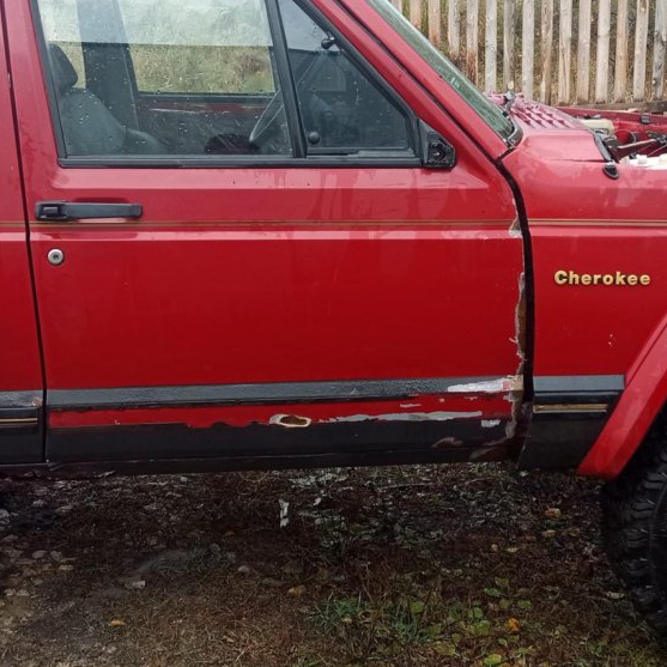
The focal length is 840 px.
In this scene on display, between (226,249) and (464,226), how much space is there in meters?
0.67

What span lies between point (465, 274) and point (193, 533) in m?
1.70

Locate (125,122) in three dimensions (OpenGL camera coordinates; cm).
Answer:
(-59, 60, -237)

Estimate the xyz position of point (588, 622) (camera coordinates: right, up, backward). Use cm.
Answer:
(86, -97, -283)

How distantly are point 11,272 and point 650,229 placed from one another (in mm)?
1781

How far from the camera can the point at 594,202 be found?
7.69 feet

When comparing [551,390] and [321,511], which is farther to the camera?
[321,511]

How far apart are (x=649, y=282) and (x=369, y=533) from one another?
158cm

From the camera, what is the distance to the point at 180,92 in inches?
101

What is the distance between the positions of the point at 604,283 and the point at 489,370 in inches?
16.1

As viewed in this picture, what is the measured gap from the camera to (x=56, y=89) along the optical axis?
91.5 inches

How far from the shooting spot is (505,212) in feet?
7.73

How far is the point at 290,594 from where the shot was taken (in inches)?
118

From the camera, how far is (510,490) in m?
3.72

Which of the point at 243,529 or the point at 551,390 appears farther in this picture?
the point at 243,529

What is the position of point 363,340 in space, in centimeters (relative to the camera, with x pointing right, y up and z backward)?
(9, -2, -241)

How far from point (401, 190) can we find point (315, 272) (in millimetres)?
331

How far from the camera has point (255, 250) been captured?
2324 millimetres

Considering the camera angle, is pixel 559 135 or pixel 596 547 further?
pixel 596 547

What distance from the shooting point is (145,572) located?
3.13 metres

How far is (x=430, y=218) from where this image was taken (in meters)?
2.34
